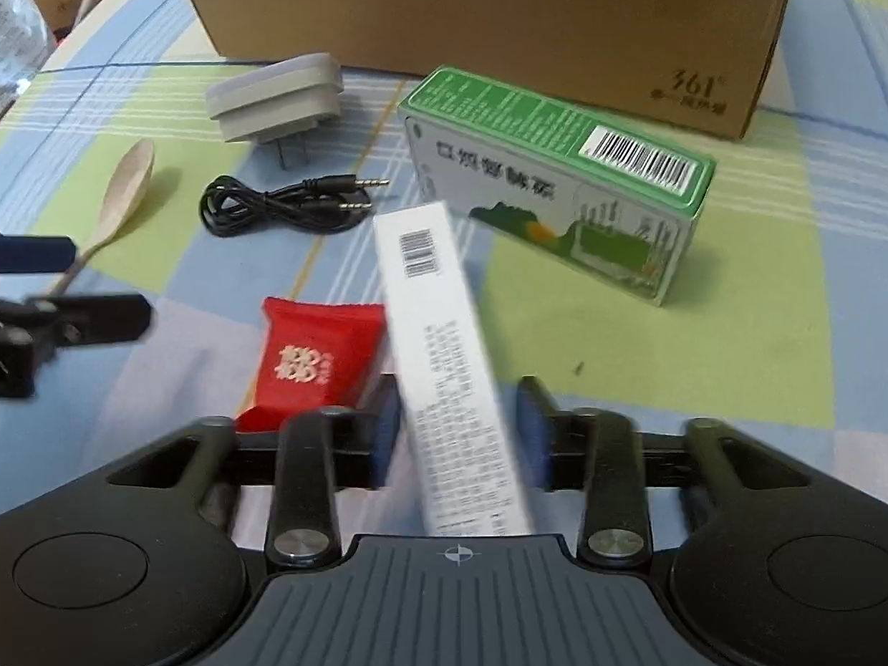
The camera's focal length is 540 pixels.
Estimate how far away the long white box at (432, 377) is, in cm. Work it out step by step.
True size ≈ 2.3 cm
Opposite edges: (399, 384), (489, 366)
Size in the image = √((489 - 399)² + (384 - 366)²) = 92 px
Depth = focal length · true size / size in the image = 540 · 2.3 / 92 = 13.5 cm
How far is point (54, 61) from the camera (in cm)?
39.6
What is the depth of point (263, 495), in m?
0.165
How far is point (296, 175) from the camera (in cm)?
25.9
